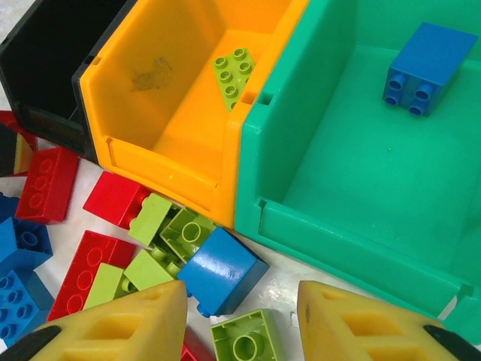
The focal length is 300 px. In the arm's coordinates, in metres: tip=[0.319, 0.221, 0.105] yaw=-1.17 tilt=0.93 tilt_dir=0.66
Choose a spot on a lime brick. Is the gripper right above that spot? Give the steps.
Lime brick: pixel (248, 342)
Where the gripper would land: (292, 307)
Offset right in the image ≈ -0.024 m
Offset up in the image ≈ -0.018 m
Image right, in the arm's axes = (cos(yaw), sin(yaw)) = (cos(-1.17), sin(-1.17)) = (0.390, -0.921)
Image up, in the arm's axes = (-sin(yaw), cos(yaw)) = (0.921, 0.390)
Move = offset right * image right + offset up * image up = -0.024 * (0.390, -0.921) + (-0.018) * (0.921, 0.390) = (-0.026, 0.015) m
Goal = tip + move = (0.319, 0.221) + (-0.026, 0.015) = (0.293, 0.236) m
Distance to move = sqrt((-0.026)^2 + 0.015^2) = 0.030 m
Lined up (within 0.02 m)? 0.030 >= 0.02, so no
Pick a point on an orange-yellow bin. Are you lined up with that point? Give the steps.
Orange-yellow bin: pixel (173, 128)
Where the gripper would land: (292, 307)
Offset right in the image ≈ -0.087 m
Offset up in the image ≈ 0.141 m
Image right, in the arm's axes = (cos(yaw), sin(yaw)) = (cos(-1.17), sin(-1.17)) = (0.390, -0.921)
Image up, in the arm's axes = (-sin(yaw), cos(yaw)) = (0.921, 0.390)
Move = offset right * image right + offset up * image up = -0.087 * (0.390, -0.921) + 0.141 * (0.921, 0.390) = (0.096, 0.135) m
Goal = tip + move = (0.319, 0.221) + (0.096, 0.135) = (0.415, 0.356) m
Distance to move = sqrt(0.096^2 + 0.135^2) = 0.166 m
Lined up (within 0.02 m)? 0.166 >= 0.02, so no
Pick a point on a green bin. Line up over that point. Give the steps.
Green bin: pixel (331, 173)
Where the gripper would land: (292, 307)
Offset right in the image ≈ 0.033 m
Offset up in the image ≈ 0.080 m
Image right, in the arm's axes = (cos(yaw), sin(yaw)) = (cos(-1.17), sin(-1.17)) = (0.390, -0.921)
Image up, in the arm's axes = (-sin(yaw), cos(yaw)) = (0.921, 0.390)
Move = offset right * image right + offset up * image up = 0.033 * (0.390, -0.921) + 0.080 * (0.921, 0.390) = (0.087, 0.001) m
Goal = tip + move = (0.319, 0.221) + (0.087, 0.001) = (0.406, 0.222) m
Distance to move = sqrt(0.087^2 + 0.001^2) = 0.087 m
Already lined up (within 0.02 m)? 0.087 >= 0.02, so no
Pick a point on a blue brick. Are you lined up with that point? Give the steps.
Blue brick: pixel (222, 271)
Where the gripper would land: (292, 307)
Offset right in the image ≈ -0.032 m
Offset up in the image ≈ 0.018 m
Image right, in the arm's axes = (cos(yaw), sin(yaw)) = (cos(-1.17), sin(-1.17)) = (0.390, -0.921)
Image up, in the arm's axes = (-sin(yaw), cos(yaw)) = (0.921, 0.390)
Move = offset right * image right + offset up * image up = -0.032 * (0.390, -0.921) + 0.018 * (0.921, 0.390) = (0.004, 0.036) m
Goal = tip + move = (0.319, 0.221) + (0.004, 0.036) = (0.323, 0.257) m
Distance to move = sqrt(0.004^2 + 0.036^2) = 0.036 m
Lined up (within 0.02 m)? 0.036 >= 0.02, so no
